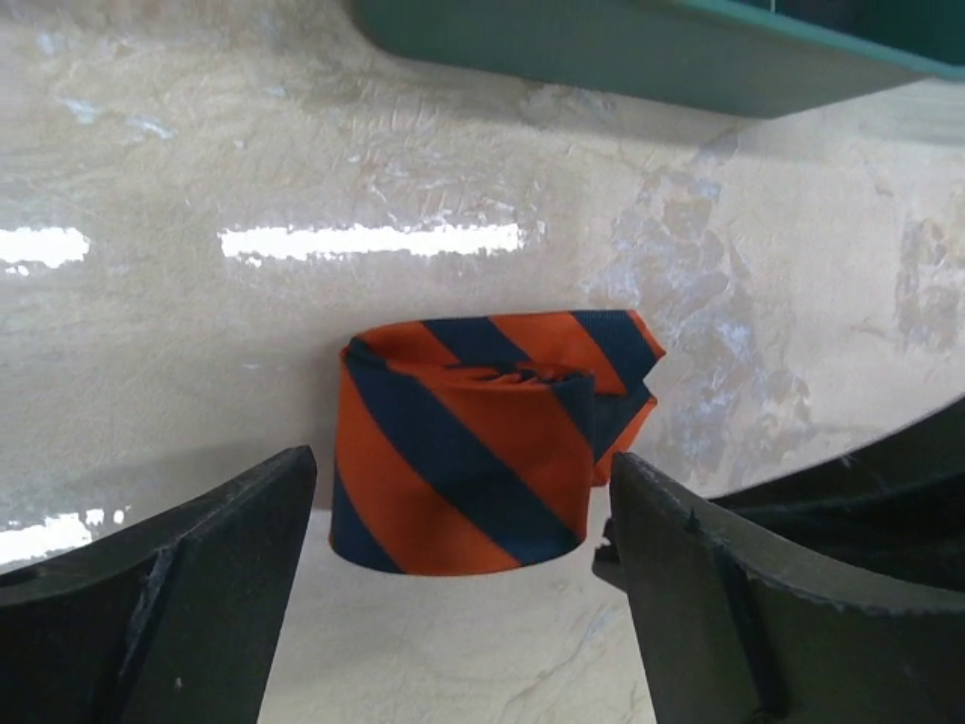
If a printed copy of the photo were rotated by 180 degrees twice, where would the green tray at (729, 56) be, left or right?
right

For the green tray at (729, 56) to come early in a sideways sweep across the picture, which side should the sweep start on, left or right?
right

